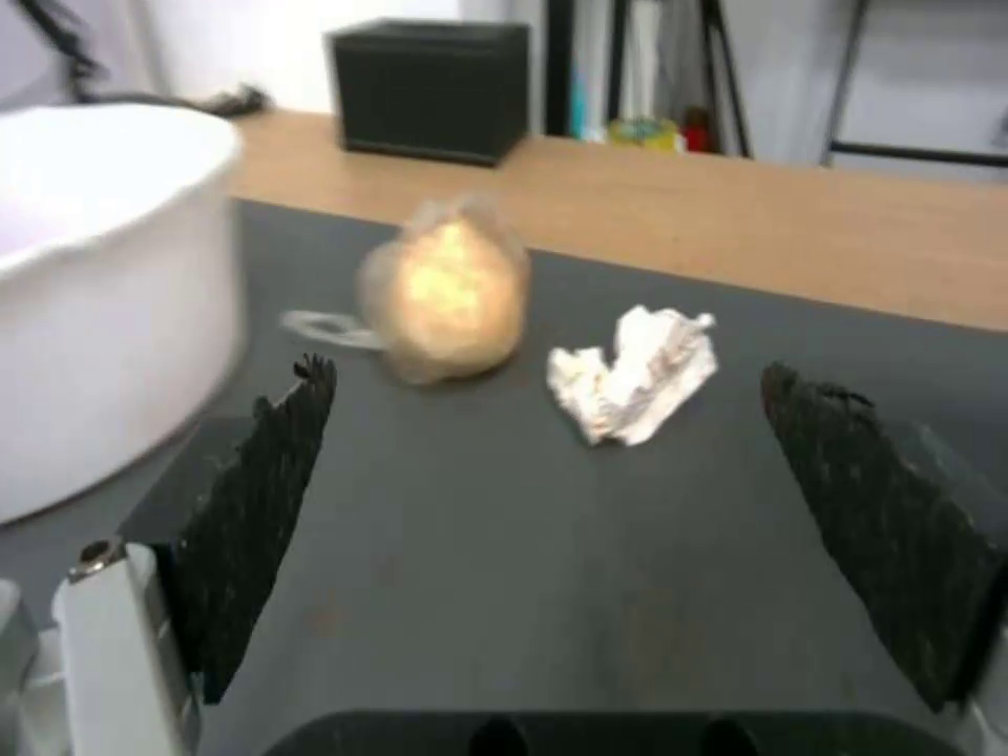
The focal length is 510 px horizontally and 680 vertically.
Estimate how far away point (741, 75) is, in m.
2.442
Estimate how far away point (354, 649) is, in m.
0.182
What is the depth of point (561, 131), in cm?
75.6
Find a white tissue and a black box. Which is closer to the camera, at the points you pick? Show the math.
White tissue: pixel (625, 400), depth ≈ 23.0 cm
Black box: pixel (428, 90), depth ≈ 53.2 cm
Compare the depths: 23.0 < 53.2
Answer: white tissue
